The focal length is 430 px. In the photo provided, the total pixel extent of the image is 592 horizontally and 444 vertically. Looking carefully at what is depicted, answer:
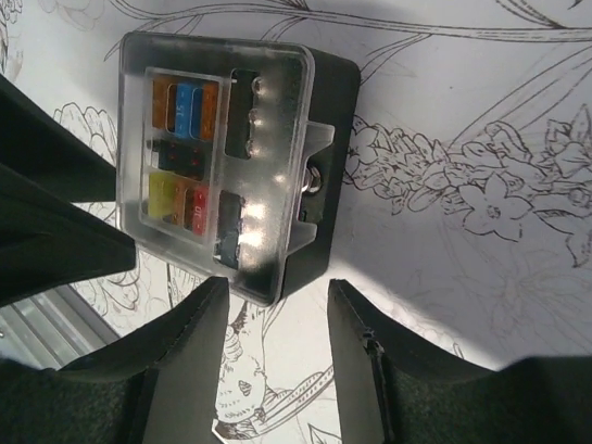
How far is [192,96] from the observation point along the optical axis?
148 mm

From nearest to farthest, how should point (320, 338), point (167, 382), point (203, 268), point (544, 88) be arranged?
point (167, 382), point (544, 88), point (203, 268), point (320, 338)

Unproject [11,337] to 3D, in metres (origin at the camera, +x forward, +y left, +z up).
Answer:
(0.359, 0.249, -0.101)

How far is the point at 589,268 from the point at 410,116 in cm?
7.0

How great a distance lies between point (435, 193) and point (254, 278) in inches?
2.65

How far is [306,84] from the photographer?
125 millimetres

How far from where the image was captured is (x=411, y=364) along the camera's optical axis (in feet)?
0.246

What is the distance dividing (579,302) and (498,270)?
0.023 meters

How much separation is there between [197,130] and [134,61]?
4.1 cm

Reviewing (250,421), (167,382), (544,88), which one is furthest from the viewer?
(250,421)

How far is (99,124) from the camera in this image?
23.7 centimetres

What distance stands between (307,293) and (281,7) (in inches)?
4.45

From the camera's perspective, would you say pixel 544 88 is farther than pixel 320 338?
No

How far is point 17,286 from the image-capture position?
145 millimetres

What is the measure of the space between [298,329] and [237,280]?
4.9 centimetres

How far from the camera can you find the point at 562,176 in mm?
124

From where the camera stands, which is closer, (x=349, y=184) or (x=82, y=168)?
(x=349, y=184)

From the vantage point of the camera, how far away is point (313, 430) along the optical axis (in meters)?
0.193

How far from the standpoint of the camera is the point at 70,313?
0.302 metres

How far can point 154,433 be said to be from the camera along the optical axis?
0.207 ft

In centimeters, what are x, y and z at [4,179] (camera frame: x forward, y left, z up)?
(12.4, 8.7, 1.3)

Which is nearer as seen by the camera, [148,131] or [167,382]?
[167,382]

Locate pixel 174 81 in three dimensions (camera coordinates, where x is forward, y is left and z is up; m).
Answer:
(0.152, 0.043, 0.050)
